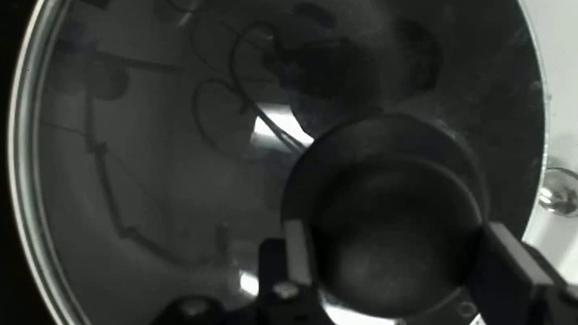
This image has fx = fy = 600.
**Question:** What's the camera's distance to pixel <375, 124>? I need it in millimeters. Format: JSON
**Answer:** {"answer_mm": 166}

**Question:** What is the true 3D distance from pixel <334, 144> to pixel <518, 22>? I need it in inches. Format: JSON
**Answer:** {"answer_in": 4.6}

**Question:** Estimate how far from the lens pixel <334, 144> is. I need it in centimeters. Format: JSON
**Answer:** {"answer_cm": 16.4}

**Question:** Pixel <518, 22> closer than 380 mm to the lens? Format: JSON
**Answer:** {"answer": true}

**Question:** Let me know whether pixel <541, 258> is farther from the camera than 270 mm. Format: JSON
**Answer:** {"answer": false}

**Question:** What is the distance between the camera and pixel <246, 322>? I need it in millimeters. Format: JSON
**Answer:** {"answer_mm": 122}

